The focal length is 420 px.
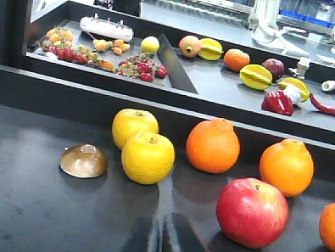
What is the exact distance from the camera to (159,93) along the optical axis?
90.1cm

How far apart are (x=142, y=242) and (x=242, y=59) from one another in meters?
1.530

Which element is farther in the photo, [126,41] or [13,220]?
[126,41]

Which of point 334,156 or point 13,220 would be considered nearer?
point 13,220

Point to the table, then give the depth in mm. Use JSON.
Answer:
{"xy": [3, 233], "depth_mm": 478}

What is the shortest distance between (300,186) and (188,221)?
9.06 inches

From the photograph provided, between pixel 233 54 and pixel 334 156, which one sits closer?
pixel 334 156

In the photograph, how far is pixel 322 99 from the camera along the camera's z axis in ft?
4.853

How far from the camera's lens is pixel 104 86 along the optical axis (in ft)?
2.915

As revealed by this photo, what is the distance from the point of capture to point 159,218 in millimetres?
587

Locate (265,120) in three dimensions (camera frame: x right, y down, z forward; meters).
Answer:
(0.215, -0.012, 0.934)

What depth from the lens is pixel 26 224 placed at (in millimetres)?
502

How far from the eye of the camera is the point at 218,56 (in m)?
1.663

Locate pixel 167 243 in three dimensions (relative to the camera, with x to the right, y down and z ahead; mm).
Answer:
(0, 28, 100)

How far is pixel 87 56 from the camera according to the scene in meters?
1.167

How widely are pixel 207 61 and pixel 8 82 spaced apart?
3.286 ft

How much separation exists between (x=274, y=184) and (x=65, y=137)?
367mm

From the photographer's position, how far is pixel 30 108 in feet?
2.577
